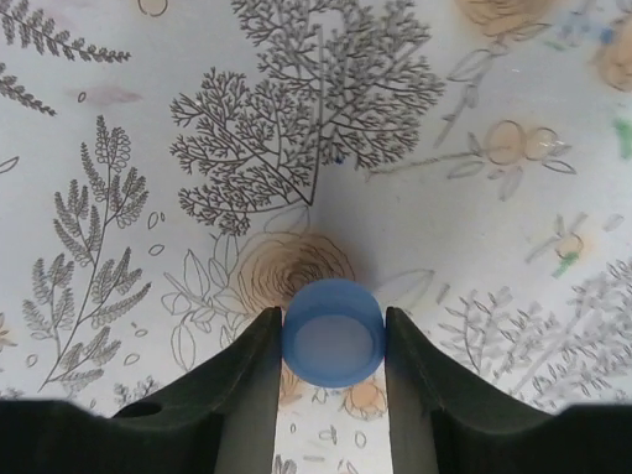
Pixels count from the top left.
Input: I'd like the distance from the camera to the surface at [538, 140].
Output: Looks like 0.137 meters.
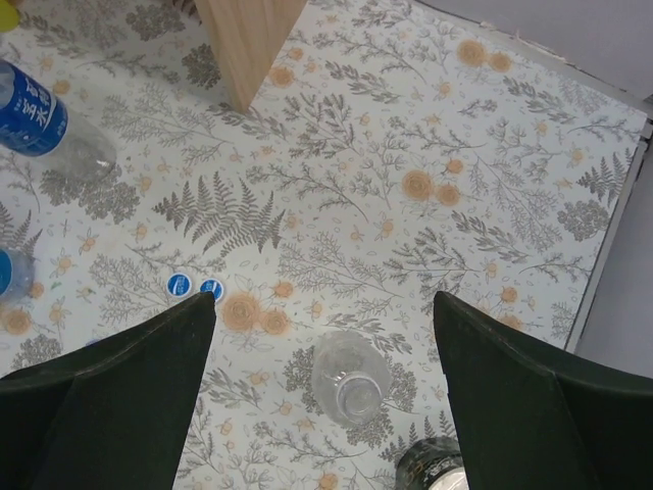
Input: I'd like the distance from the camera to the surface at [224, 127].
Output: Looks like 0.500 meters.
